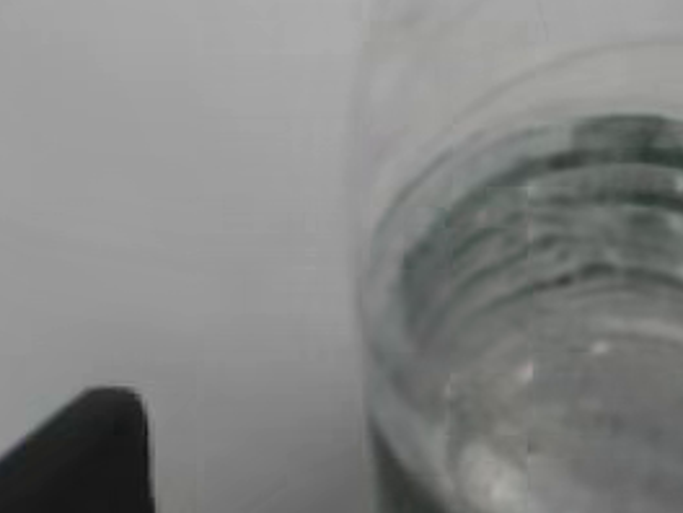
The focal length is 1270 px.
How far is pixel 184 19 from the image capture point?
299 mm

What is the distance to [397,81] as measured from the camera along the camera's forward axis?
0.917ft

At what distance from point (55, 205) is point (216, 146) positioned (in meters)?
0.03

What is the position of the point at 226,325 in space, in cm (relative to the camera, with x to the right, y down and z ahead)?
(-2.1, 1.2, 24.6)

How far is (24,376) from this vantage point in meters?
0.24

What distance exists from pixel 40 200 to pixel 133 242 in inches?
0.87

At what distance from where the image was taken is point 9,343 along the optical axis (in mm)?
245

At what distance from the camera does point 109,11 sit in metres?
0.30

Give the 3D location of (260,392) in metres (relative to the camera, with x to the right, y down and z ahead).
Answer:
(-0.014, 0.024, 0.237)

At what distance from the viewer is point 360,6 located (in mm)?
299

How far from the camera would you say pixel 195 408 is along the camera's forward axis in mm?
235

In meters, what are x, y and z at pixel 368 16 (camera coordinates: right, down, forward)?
(0.006, -0.056, 0.297)

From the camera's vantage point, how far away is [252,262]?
10.00 inches

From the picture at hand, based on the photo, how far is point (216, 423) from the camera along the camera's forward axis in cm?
23.3
